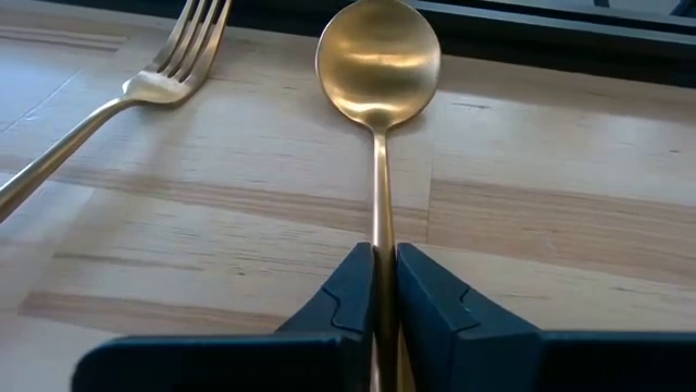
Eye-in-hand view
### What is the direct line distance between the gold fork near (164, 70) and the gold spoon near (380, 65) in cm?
8.5 cm or so.

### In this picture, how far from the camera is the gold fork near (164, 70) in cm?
Depth: 13.9 cm.

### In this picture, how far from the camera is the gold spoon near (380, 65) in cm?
That's 13.4 cm.

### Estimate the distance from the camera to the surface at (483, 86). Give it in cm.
I'd say 14.4 cm.

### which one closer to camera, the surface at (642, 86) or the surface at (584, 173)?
The closer one is the surface at (584, 173).

